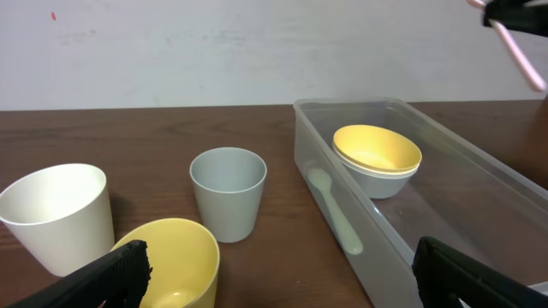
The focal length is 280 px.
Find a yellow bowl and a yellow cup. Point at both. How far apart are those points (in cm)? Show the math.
Yellow bowl: at (373, 146), depth: about 42.0 cm
Yellow cup: at (183, 255), depth: about 23.3 cm
Gap in the image plane: about 24.5 cm
Depth gap = 42.0 - 23.3 = 18.7 cm
Distance = sqrt(gap in the image plane^2 + depth gap^2) = sqrt(24.5^2 + 18.7^2) = 30.8 cm
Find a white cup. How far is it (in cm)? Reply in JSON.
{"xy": [63, 234], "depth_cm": 22.1}
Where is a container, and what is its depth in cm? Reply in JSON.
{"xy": [467, 202], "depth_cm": 33.3}
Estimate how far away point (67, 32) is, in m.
0.466
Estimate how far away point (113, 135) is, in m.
0.471
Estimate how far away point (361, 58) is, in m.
0.611
